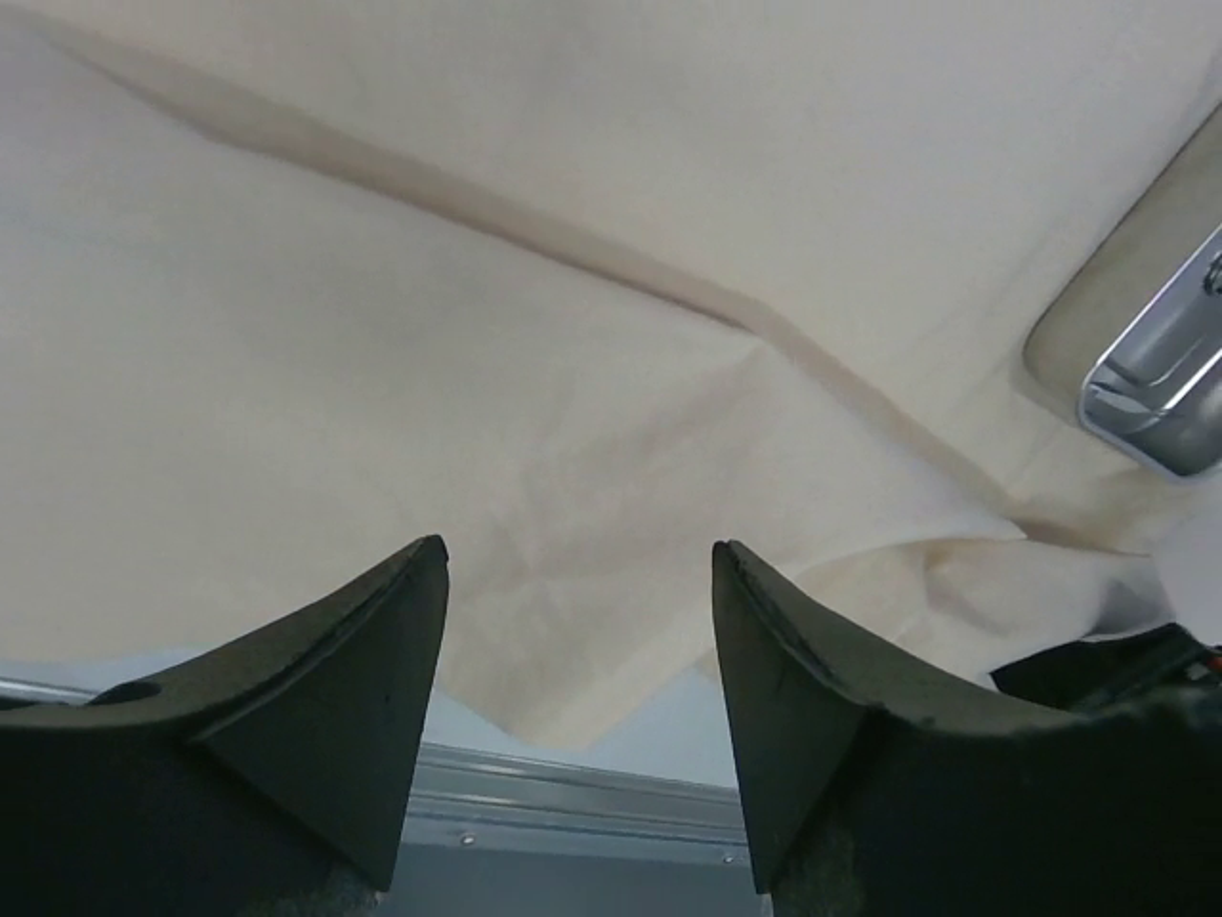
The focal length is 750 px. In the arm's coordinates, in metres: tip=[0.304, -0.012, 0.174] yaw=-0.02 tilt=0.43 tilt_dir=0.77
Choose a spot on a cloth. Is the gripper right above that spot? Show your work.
Cloth: pixel (476, 287)
Spot straight below the gripper: (470, 287)
Offset right in the picture ≈ 0.003 m
Offset up in the picture ≈ 0.000 m
Picture right, in the arm's axes = (cos(yaw), sin(yaw)) = (cos(-0.02), sin(-0.02)) = (1.000, -0.020)
Picture up, in the arm's axes = (-sin(yaw), cos(yaw)) = (0.020, 1.000)
Move = offset right × picture right + offset up × picture up = 0.003 × (1.000, -0.020) + 0.000 × (0.020, 1.000) = (0.003, 0.000) m
Target = tip + move = (0.304, -0.012) + (0.003, 0.000) = (0.307, -0.012) m
Distance to move = √(0.003² + 0.000²) = 0.003 m
Lined up (within 0.02 m)? 0.003 < 0.02, so yes
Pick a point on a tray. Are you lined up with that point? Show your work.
Tray: pixel (1150, 392)
Spot straight below the gripper: (470, 287)
Offset right in the picture ≈ 0.374 m
Offset up in the picture ≈ -0.101 m
Picture right, in the arm's axes = (cos(yaw), sin(yaw)) = (cos(-0.02), sin(-0.02)) = (1.000, -0.020)
Picture up, in the arm's axes = (-sin(yaw), cos(yaw)) = (0.020, 1.000)
Move = offset right × picture right + offset up × picture up = 0.374 × (1.000, -0.020) + (-0.101) × (0.020, 1.000) = (0.372, -0.108) m
Target = tip + move = (0.304, -0.012) + (0.372, -0.108) = (0.676, -0.120) m
Distance to move = √(0.372² + (-0.108)²) = 0.387 m
Lined up (within 0.02 m)? 0.387 ≥ 0.02, so no
